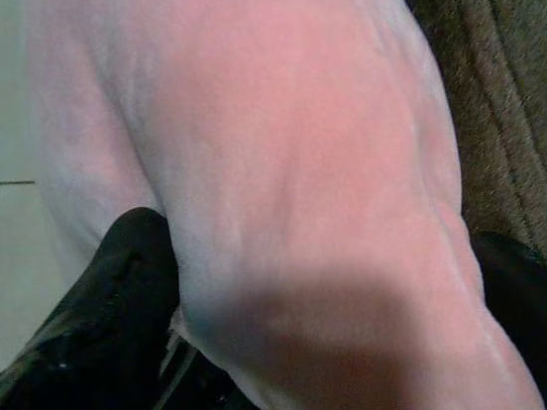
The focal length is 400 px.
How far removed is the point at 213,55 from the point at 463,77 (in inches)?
2.43

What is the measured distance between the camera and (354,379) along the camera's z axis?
60mm

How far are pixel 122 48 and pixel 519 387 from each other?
3.61 inches

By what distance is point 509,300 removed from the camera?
70 millimetres

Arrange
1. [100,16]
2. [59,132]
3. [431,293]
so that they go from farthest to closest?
1. [59,132]
2. [100,16]
3. [431,293]

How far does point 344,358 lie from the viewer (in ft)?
0.200

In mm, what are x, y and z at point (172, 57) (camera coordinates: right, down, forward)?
(-17, -25, 69)

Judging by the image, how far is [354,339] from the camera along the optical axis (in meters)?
0.060

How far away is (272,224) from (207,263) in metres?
0.015

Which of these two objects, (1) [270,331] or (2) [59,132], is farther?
(2) [59,132]

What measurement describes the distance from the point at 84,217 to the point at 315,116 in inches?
2.97

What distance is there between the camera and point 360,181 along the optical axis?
6.3 centimetres

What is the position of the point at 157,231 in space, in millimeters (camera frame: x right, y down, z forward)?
(-22, 5, 76)

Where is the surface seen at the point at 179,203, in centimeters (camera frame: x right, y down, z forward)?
(-1.7, 0.0, 7.3)

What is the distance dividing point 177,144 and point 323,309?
37 mm

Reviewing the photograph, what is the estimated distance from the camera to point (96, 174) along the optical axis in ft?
0.336

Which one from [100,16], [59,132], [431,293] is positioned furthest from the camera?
[59,132]

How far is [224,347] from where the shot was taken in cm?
7.4

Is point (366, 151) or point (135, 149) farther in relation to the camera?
point (135, 149)

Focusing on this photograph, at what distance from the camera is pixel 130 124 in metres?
0.085

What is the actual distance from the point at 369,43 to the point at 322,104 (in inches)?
0.78

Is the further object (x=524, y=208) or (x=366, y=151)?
(x=524, y=208)

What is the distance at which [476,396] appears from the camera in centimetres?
5.7
